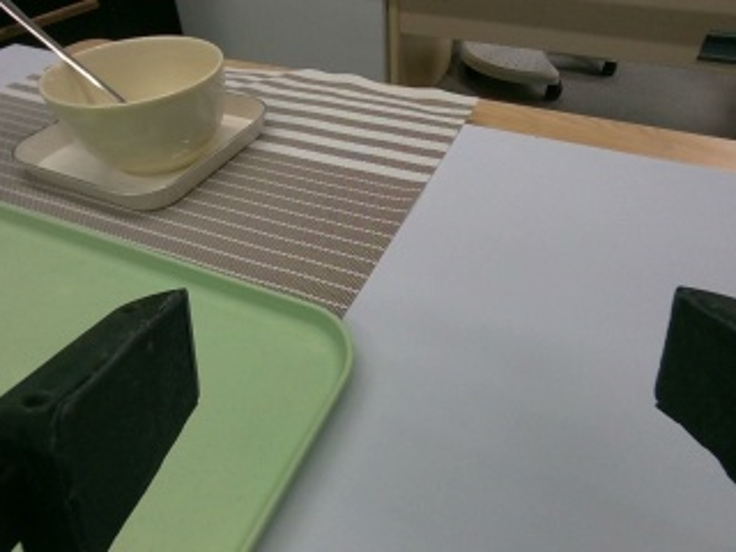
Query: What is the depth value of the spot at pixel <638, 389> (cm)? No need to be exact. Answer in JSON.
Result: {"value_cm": 22}
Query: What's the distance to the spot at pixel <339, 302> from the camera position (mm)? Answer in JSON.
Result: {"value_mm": 268}
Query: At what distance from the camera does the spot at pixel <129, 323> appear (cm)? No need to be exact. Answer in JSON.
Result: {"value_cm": 8}
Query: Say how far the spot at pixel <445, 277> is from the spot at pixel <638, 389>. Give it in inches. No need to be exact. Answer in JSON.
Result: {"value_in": 4}
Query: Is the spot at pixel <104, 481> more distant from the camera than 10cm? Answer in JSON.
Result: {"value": false}
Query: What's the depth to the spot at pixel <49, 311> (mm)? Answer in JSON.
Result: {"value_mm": 268}
